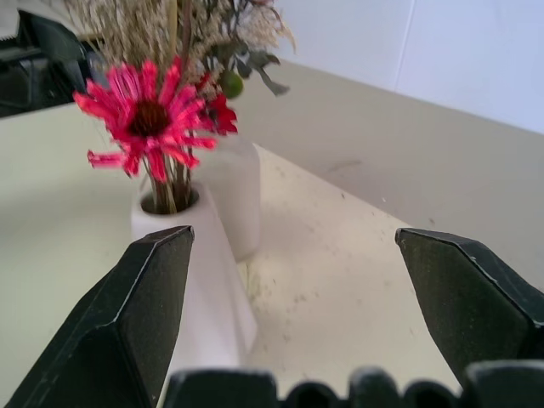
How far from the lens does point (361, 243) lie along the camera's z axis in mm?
368

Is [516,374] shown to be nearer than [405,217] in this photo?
Yes

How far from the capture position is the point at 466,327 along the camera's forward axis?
7.2 cm

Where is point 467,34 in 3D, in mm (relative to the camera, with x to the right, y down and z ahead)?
(354, -300, 587)

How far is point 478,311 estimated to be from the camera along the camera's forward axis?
0.224ft

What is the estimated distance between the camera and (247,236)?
335 millimetres

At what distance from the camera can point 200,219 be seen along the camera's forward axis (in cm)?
18.7

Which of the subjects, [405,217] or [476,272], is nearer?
[476,272]

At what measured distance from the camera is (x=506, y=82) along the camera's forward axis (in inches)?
22.52

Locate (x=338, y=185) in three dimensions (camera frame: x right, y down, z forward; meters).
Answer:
(0.097, -0.025, 0.458)

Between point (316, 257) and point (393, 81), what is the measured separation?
0.53m

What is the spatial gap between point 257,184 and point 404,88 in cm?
53.7

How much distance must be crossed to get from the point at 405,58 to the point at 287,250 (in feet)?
1.76

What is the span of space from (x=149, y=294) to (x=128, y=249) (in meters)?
0.01

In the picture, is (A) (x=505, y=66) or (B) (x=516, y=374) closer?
(B) (x=516, y=374)

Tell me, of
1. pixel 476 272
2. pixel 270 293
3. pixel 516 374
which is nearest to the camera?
pixel 516 374

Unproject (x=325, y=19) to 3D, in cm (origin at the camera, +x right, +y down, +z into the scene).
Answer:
(13.4, -42.5, 76.8)

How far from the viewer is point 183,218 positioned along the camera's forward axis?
0.606 ft

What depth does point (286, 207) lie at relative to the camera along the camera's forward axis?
415 millimetres

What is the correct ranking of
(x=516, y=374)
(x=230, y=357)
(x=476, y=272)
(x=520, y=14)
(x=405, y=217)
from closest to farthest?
(x=516, y=374) → (x=476, y=272) → (x=230, y=357) → (x=405, y=217) → (x=520, y=14)

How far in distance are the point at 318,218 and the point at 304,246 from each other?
5.2 cm

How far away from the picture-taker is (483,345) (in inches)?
2.64

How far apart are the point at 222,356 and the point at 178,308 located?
0.522 ft
